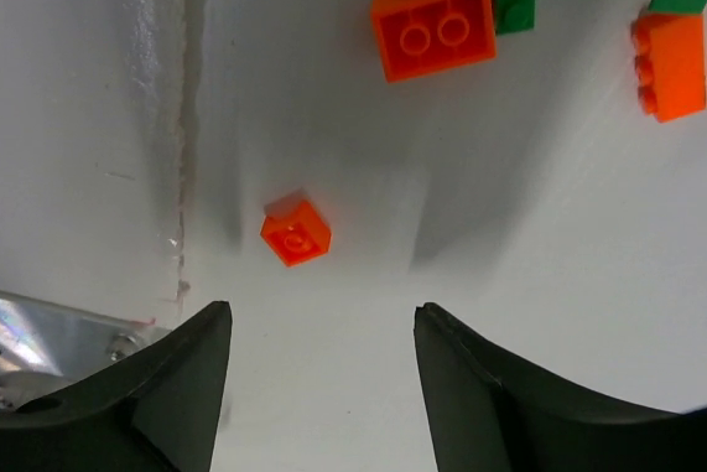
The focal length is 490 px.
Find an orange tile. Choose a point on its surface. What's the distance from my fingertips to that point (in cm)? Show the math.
Where the fingertips would meet: at (320, 313), depth ≈ 14.9 cm
Orange tile: at (435, 26), depth ≈ 10.1 cm
Ahead = object depth - fingertip depth = 10.1 - 14.9 = -4.8 cm
Right of the fingertips ≈ 2.5 cm
Down from the fingertips ≈ -6.7 cm
Distance = √(ahead² + right² + down²) = √((-4.8)² + 2.5² + (-6.7)²) = 8.6 cm
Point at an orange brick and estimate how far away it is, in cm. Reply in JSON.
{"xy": [669, 41], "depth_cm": 10.2}
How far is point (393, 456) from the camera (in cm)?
25.1
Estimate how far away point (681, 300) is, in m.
0.157
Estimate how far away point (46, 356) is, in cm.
17.0
